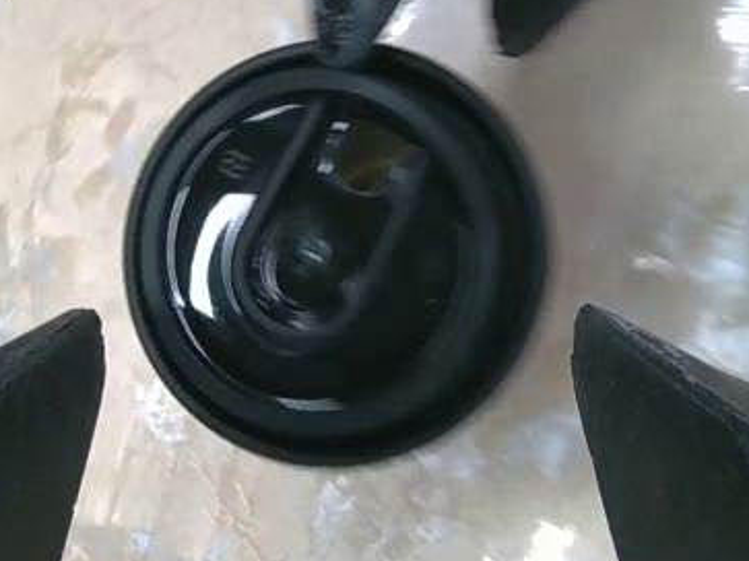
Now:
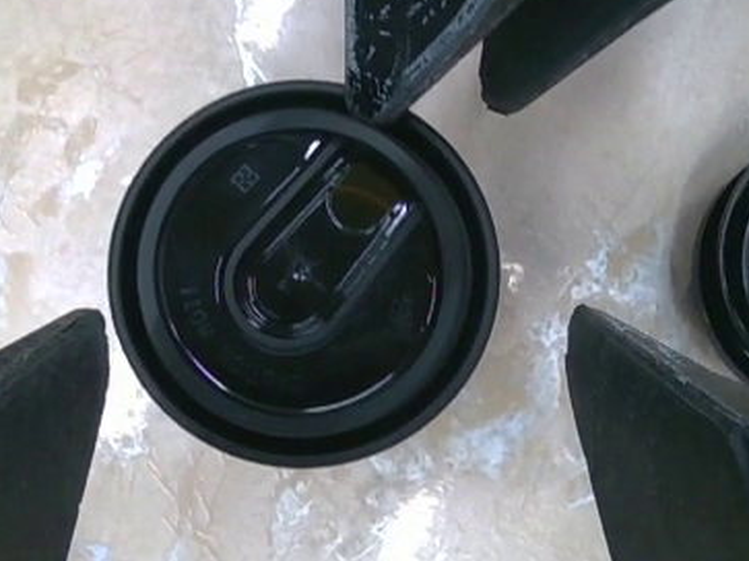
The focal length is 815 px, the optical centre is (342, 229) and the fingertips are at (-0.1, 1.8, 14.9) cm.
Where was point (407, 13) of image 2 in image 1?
out of view
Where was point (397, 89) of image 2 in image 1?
[356, 24]
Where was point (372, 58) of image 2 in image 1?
out of view
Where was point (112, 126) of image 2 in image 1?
[150, 105]
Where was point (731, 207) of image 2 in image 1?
out of view
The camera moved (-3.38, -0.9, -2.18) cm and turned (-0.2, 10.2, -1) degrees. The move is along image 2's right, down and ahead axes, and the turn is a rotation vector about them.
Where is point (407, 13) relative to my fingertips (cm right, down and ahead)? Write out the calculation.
In image 1: out of view, so can't triangulate
Depth by eye ≈ 16.0 cm
Right of the camera = (x - centre x) * depth / focal length = (407 - 342) * 16.0 / 815 = 1.3 cm
Down from the camera = (y - centre y) * depth / focal length = (13 - 229) * 16.0 / 815 = -4.2 cm
Offset = (right, down, depth) - fingertips = (1.3, -4.2, 16.0) - (-0.1, 1.8, 14.9) = (1.4, -6.0, 1.1) cm
Would the fingertips close on that exact spot? no
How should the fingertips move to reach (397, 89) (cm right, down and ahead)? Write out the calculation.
In image 1: (356, 24)
Lens distortion: small
Corrected for the turn = (356, 24) rotated by (0.2, -10.2, 1) degrees = (213, 17)
Disparity in x = 213 - 397 = -184 px
Pixels from centre = 213 - 342 = -129 px
Depth = (focal length * move right - pixels from centre * move ahead) / disparity = (815 * (-3.38) - (-129) * (-2.18)) / (-184) = (-2754.7 - 281.22) / (-184) = -3035.92 / (-184) = 16.5 cm
Right of the camera = (x - centre x) * depth / focal length = (397 - 342) * 16.5 / 815 = 1.1 cm
Down from the camera = (y - centre y) * depth / focal length = (89 - 229) * 16.5 / 815 = -2.8 cm
Offset = (right, down, depth) - fingertips = (1.1, -2.8, 16.5) - (-0.1, 1.8, 14.9) = (1.2, -4.6, 1.6) cm
Would the fingertips close on that exact spot? no
